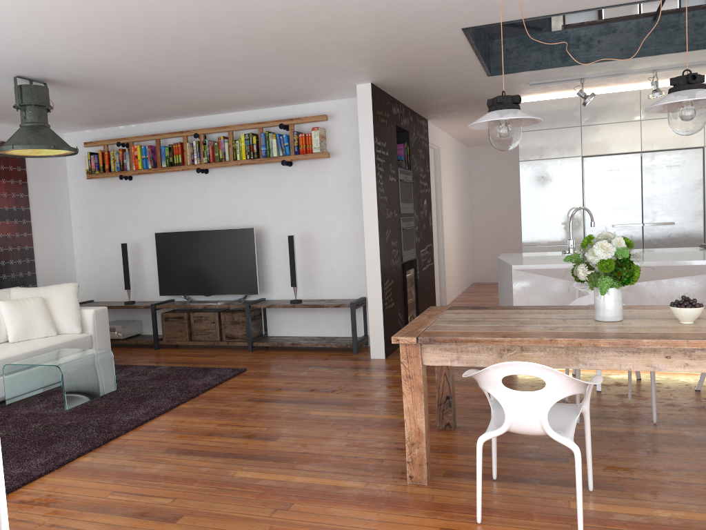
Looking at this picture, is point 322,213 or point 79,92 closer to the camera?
point 79,92

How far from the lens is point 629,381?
4024 millimetres

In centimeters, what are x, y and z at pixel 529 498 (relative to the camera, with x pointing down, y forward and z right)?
(106, 277, 80)

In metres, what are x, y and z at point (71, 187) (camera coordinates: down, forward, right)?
(-0.93, 7.30, -3.36)

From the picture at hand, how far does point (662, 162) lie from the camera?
6.14 meters

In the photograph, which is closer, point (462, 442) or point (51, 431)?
point (462, 442)

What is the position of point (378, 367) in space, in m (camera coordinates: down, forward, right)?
(0.90, 5.35, 0.22)

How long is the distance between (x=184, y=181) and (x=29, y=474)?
13.3ft

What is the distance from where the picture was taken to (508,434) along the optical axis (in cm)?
357

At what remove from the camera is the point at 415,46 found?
4.37m

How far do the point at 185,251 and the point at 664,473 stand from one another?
16.8ft

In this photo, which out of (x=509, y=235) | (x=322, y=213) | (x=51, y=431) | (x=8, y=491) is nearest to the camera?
(x=8, y=491)

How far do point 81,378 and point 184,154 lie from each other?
2.86 metres

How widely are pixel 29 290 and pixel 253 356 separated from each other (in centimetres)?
215

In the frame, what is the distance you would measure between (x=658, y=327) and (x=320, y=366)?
326 cm

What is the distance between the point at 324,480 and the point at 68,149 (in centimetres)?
323

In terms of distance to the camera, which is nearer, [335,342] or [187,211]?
[335,342]

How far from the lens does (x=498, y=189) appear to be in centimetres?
1113

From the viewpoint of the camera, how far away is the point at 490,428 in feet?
8.56

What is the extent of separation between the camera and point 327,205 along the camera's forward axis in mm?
6282

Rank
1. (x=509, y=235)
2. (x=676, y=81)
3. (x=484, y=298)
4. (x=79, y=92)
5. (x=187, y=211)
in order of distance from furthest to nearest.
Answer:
(x=509, y=235) → (x=484, y=298) → (x=187, y=211) → (x=79, y=92) → (x=676, y=81)

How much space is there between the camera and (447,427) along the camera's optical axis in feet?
12.2

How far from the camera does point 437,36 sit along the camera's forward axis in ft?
13.7
